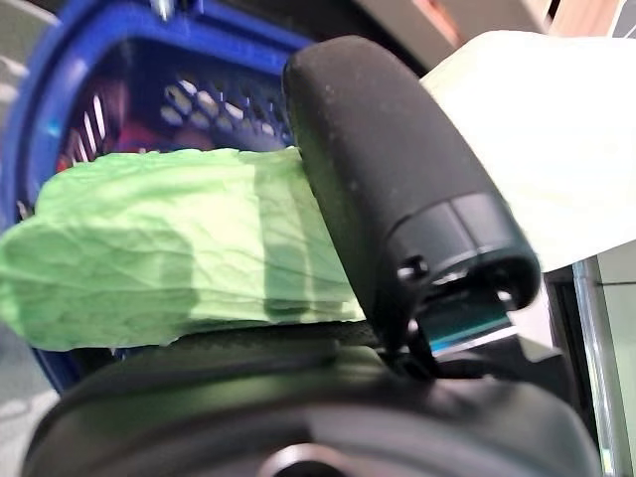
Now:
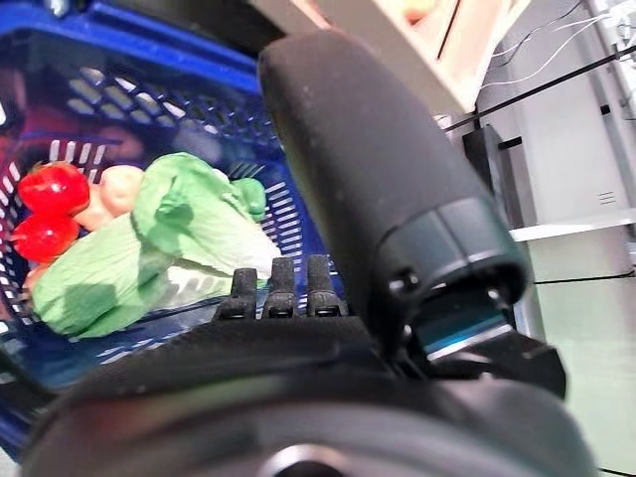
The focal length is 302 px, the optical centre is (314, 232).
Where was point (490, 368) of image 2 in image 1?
on the gripper
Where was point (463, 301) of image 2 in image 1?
on the gripper
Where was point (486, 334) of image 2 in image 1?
on the gripper
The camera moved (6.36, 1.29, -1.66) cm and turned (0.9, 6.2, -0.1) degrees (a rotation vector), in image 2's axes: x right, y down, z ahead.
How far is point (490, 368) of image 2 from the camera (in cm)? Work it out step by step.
Match in image 1: it moves with the camera, so can't triangulate
Depth ~ 5.5 cm
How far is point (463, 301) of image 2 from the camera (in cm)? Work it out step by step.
Match in image 1: it moves with the camera, so can't triangulate
Depth ~ 5.7 cm
